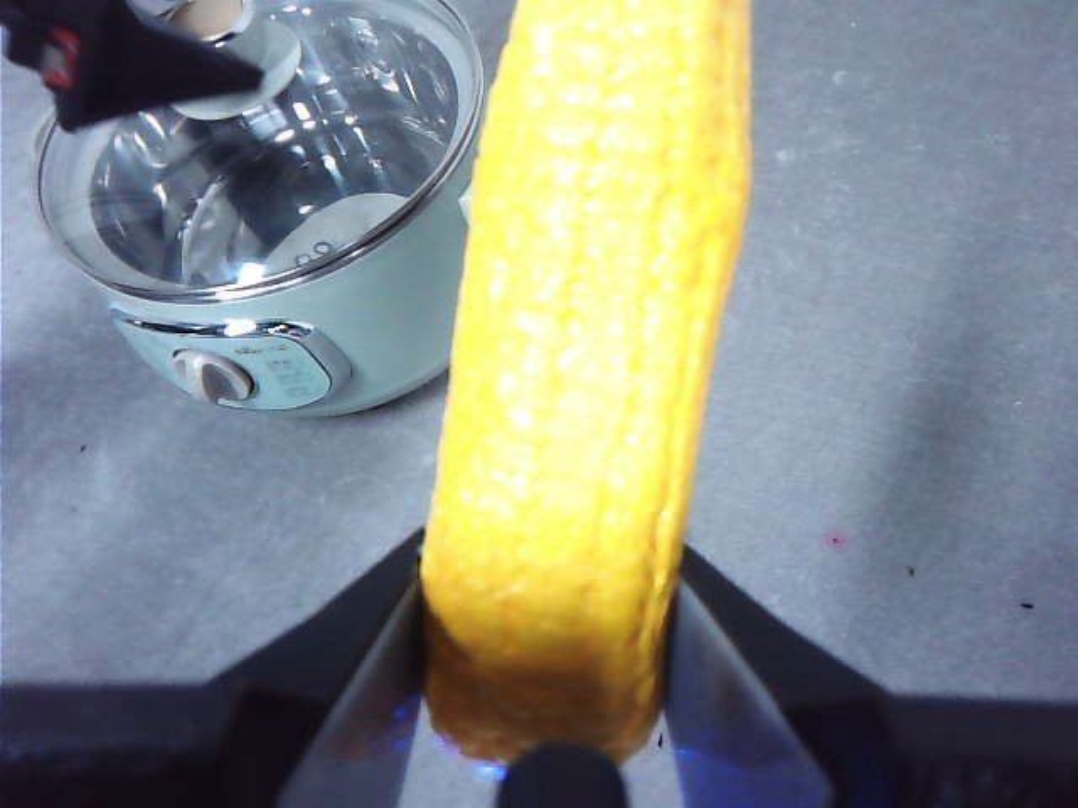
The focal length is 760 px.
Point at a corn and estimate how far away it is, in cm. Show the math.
Pixel: (592, 356)
Edges: (451, 357), (707, 392)
Size in the image = √((707 − 451)² + (392 − 357)²) = 258 px
Physical size ≈ 3.9 cm
Distance from the camera = focal length × physical size / size in the image = 760 × 3.9 / 258 = 11.5 cm
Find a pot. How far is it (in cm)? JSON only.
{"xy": [280, 255], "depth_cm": 51.8}
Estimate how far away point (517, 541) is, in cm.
11.4
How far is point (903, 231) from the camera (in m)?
0.476
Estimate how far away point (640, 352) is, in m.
0.109
